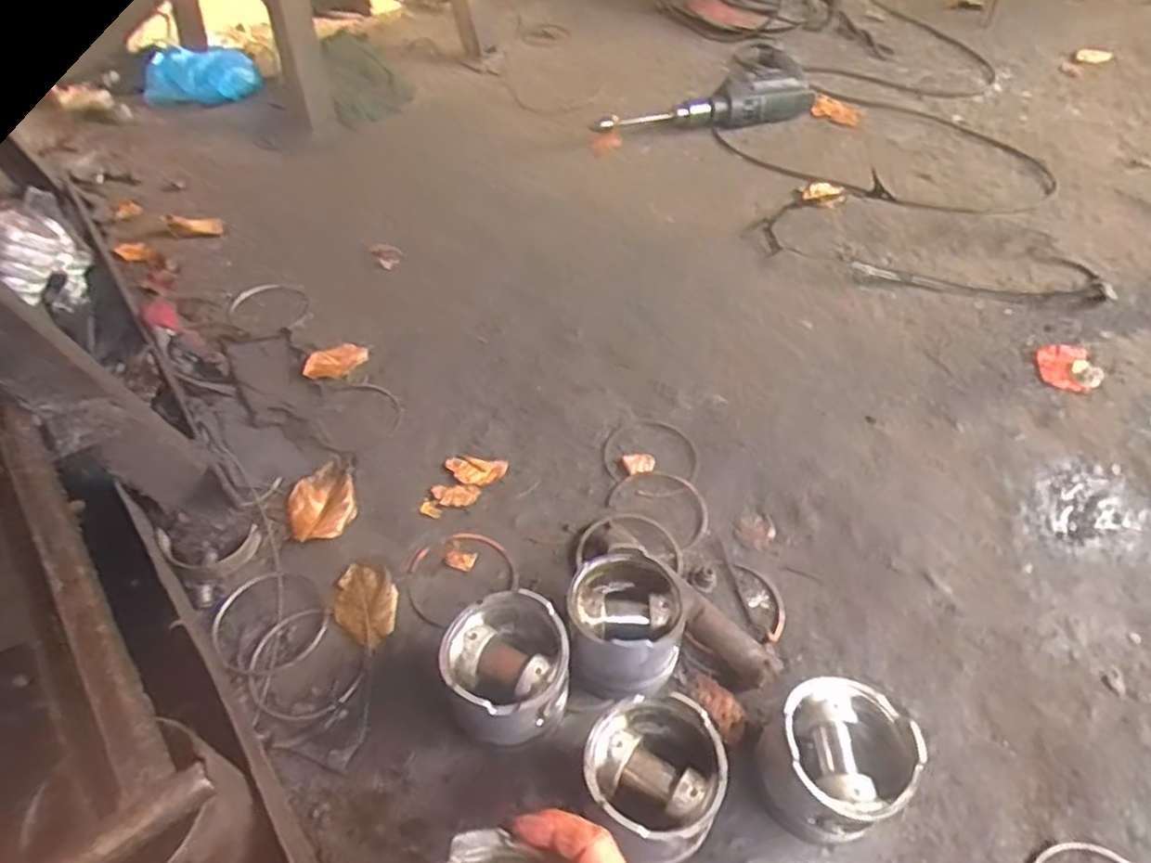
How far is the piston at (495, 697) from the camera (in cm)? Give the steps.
Endpoints: (506, 589), (506, 746)
Actual size ≈ 12.3 cm
Apparent size = 746 - 589 = 157 px
Focal length ≈ 730 px
Distance = focal length · actual size / apparent size = 730 · 12.3 / 157 = 57.2 cm
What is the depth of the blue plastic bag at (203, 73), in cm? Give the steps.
Endpoints: (144, 77), (263, 79)
Actual size ≈ 19.6 cm
Apparent size = √((263 - 144)² + (79 - 77)²) = 119 px
Distance = focal length · actual size / apparent size = 730 · 19.6 / 119 = 120.2 cm
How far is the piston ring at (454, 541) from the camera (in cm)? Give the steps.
Endpoints: (409, 605), (506, 548)
Actual size ≈ 10.5 cm
Apparent size = √((506 - 409)² + (605 - 548)²) = 113 px
Distance = focal length · actual size / apparent size = 730 · 10.5 / 113 = 67.8 cm
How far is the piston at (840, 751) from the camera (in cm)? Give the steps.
Endpoints: (754, 757), (928, 757)
Actual size ≈ 12.6 cm
Apparent size = 928 - 754 = 174 px
Distance = focal length · actual size / apparent size = 730 · 12.6 / 174 = 52.9 cm
